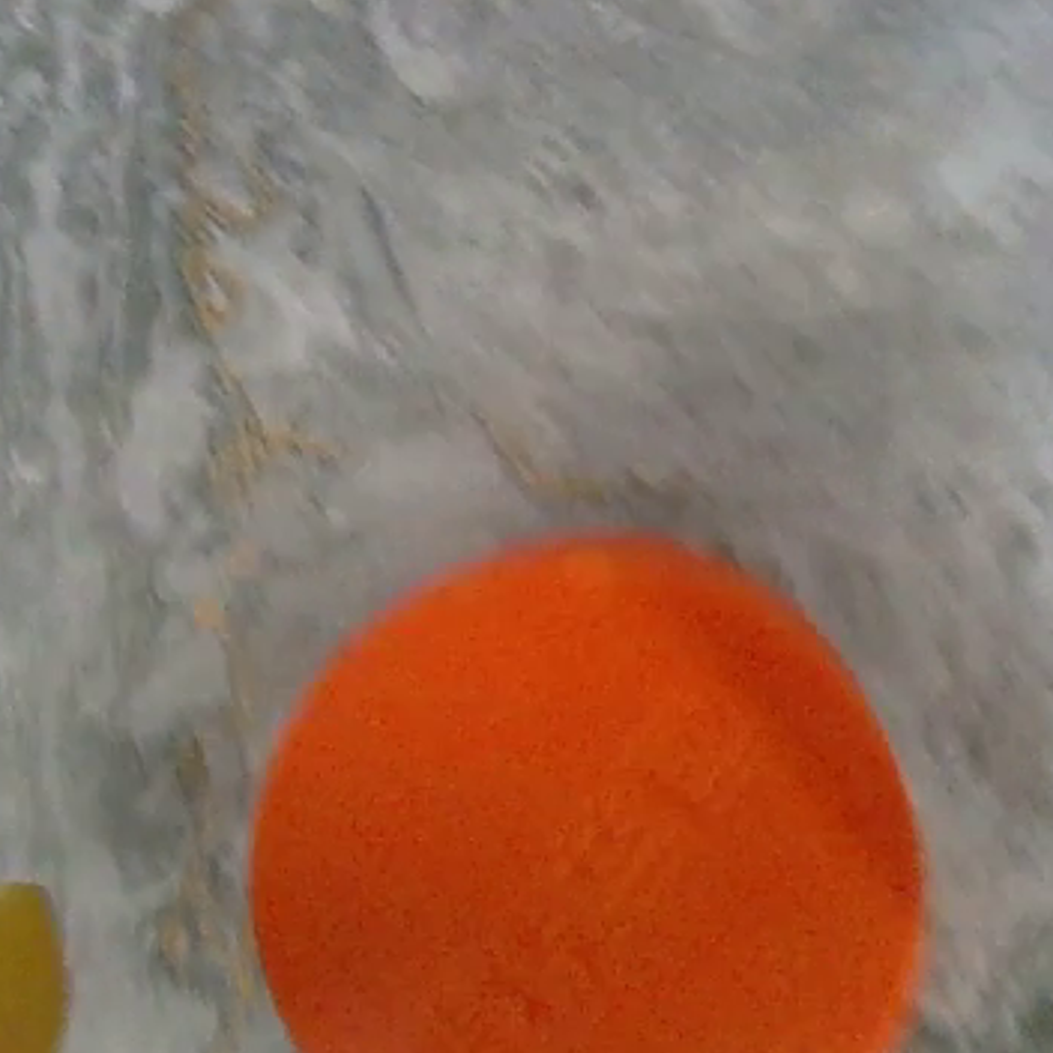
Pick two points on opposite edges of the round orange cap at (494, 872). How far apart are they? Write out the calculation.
Real span ≈ 5.0 cm
Edge pixels: (252, 872), (922, 872)
Apparent span = 922 - 252 = 670 px
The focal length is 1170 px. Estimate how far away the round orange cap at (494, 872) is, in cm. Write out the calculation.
Distance from the camera = focal length · real span / apparent span = 1170 · 5.0 / 670 = 8.7 cm
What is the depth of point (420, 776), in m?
0.086
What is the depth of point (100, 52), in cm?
10.6
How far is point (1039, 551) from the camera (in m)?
0.099
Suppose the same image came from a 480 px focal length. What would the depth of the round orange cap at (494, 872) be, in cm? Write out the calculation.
Distance from the camera = focal length · real span / apparent span = 480 · 5.0 / 670 = 3.6 cm
